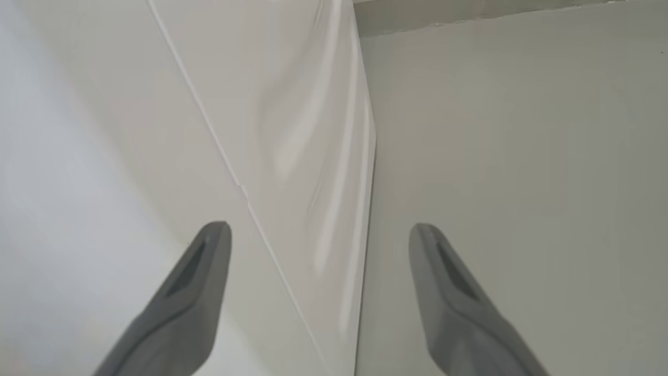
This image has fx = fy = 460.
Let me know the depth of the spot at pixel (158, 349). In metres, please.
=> It's 0.074 m away.
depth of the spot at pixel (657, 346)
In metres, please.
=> It's 0.329 m away.
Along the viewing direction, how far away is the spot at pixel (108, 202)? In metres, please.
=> About 0.112 m.
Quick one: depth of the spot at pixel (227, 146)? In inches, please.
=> Close to 6.1 in.
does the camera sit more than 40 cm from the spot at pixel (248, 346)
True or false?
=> False.
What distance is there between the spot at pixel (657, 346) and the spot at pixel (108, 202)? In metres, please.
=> Close to 0.372 m.
